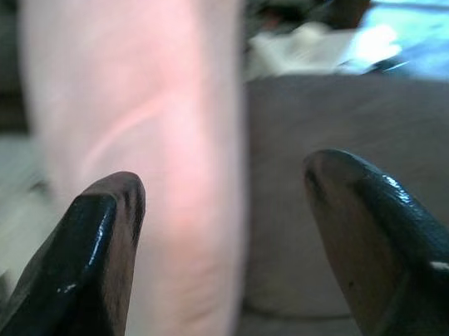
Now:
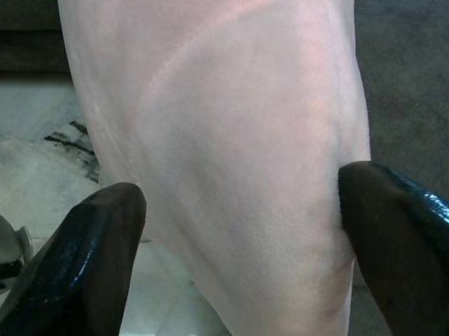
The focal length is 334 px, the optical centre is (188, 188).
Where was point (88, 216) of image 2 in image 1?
on the gripper
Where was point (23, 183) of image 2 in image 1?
[9, 231]
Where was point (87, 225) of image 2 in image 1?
on the gripper
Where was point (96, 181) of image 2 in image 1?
hidden
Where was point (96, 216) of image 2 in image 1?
on the gripper
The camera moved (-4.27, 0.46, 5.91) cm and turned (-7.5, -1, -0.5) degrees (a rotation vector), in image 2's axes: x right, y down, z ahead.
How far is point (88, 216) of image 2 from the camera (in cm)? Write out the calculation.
Match in image 1: it moves with the camera, so can't triangulate
Estimated depth ≈ 7.0 cm
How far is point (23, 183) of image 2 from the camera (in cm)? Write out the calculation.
Match in image 1: (9, 231)
Lens distortion: small
Without the rotation = (9, 231) rotated by (7.5, 1, 0.5) degrees = (18, 185)
Parallax in x = 18 − 23 = -5 px, too small to triangulate
Estimated depth ≈ 76.2 cm
